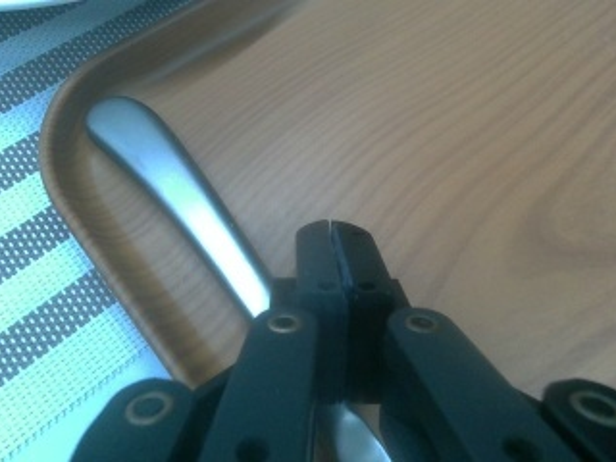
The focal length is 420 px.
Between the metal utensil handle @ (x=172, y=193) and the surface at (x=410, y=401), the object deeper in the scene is the metal utensil handle @ (x=172, y=193).
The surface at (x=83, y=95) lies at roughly 11.2 cm from the camera.
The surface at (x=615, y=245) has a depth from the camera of 12.9 cm.
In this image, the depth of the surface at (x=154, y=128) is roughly 11.8 cm.
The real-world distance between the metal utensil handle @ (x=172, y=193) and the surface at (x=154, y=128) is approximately 2.1 cm.
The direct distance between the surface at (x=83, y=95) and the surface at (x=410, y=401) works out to 11.1 cm.
